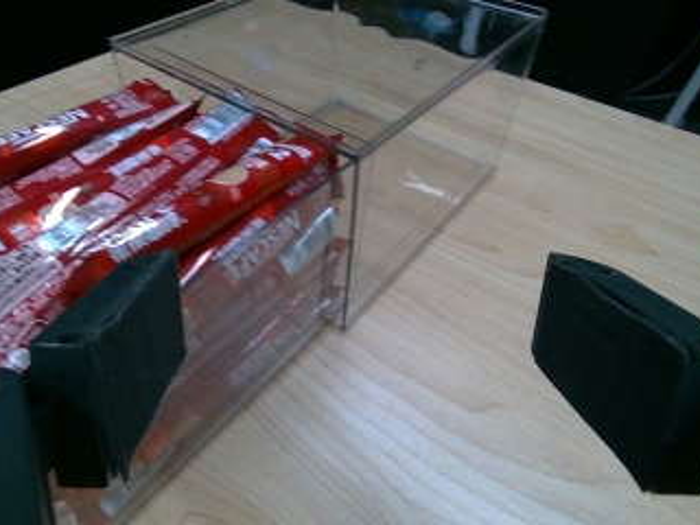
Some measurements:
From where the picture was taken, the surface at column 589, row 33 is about 1.58 m away.
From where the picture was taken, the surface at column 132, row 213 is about 0.15 m away.
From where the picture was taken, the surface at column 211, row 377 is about 0.18 m away.
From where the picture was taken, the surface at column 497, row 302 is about 0.27 m away.
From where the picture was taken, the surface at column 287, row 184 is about 0.18 m away.
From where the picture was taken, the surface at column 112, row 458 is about 0.07 m away.
